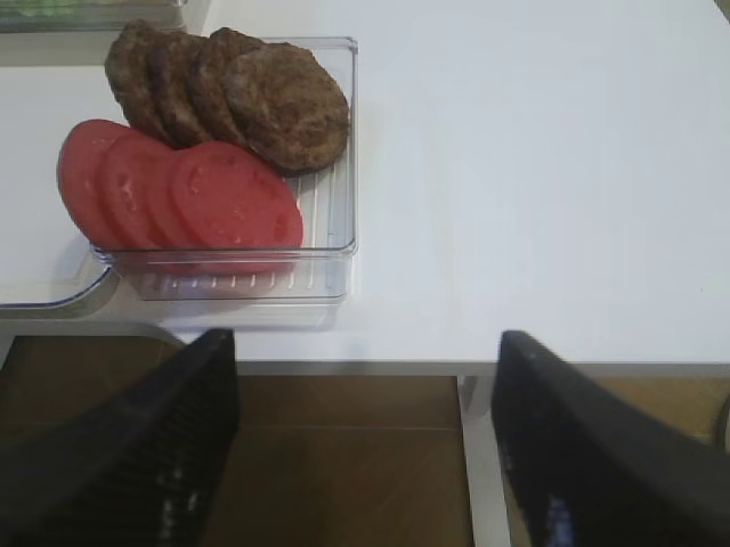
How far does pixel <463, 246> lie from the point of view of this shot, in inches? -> The depth is 13.1 inches.
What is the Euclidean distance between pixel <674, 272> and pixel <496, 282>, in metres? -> Close to 0.103 metres.
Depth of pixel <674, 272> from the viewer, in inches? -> About 12.7 inches from the camera.
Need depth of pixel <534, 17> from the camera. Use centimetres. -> I'd estimate 47.8 centimetres.
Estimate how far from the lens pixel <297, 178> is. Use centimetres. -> Somewhere near 35.8 centimetres.
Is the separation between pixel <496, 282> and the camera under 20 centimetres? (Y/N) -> N
